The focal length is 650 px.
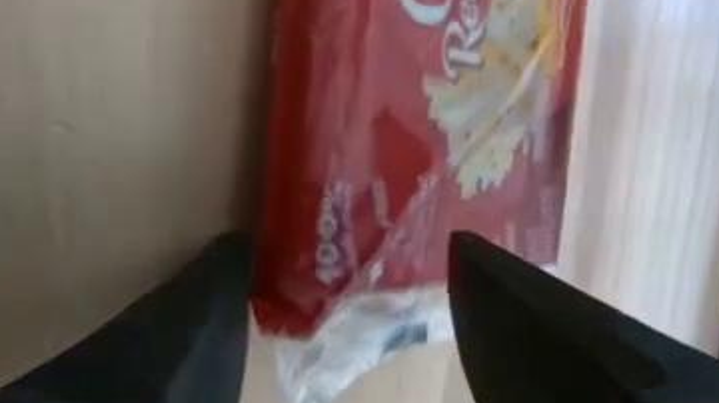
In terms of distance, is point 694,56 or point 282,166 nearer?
point 282,166

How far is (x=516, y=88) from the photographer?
0.137 m

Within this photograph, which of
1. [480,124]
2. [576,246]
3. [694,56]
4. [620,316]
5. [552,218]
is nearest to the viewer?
[620,316]

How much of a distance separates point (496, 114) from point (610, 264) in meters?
0.138

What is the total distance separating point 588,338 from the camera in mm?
73

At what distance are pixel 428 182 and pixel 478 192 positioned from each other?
20 mm

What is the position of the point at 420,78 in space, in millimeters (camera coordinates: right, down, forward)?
(10, -21, 110)

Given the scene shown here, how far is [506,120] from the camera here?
0.447ft

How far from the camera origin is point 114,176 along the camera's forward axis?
3.39 inches

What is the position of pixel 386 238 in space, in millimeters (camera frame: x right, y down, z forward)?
(4, 6, 109)

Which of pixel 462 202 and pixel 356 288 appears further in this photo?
pixel 462 202

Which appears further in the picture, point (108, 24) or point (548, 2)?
point (548, 2)

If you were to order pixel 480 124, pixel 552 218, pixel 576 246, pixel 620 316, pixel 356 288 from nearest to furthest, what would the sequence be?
pixel 620 316 < pixel 356 288 < pixel 480 124 < pixel 552 218 < pixel 576 246

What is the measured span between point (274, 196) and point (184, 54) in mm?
25

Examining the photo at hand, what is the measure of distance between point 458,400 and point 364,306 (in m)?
0.077

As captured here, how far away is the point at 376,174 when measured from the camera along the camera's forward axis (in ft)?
0.344

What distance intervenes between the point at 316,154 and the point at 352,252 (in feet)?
0.055

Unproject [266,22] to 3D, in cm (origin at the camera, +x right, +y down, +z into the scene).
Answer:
(-1.5, -2.9, 10.1)

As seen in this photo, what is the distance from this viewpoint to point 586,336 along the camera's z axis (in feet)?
0.240

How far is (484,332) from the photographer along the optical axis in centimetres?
9.4

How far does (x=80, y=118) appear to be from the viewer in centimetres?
8.1

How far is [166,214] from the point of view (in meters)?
0.094
